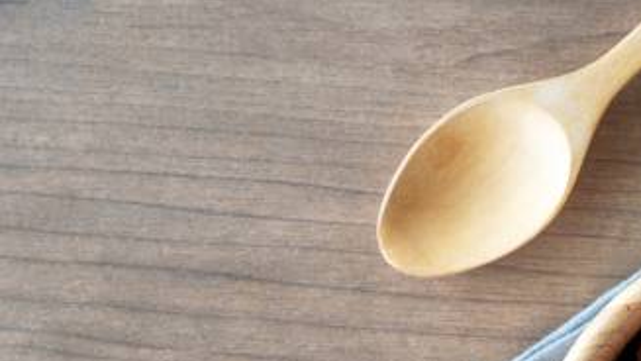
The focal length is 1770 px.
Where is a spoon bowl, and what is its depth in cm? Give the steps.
Pixel: (475, 187)
Edge pixels: (387, 259), (557, 120)
Span in the image = sqrt((557 - 387)**2 + (259 - 120)**2) = 220 px
Actual span ~ 6.0 cm
Distance = focal length * actual span / span in the image = 1770 * 6.0 / 220 = 48.3 cm
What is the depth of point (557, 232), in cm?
48.6
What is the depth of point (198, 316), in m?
0.492
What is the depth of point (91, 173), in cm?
49.4
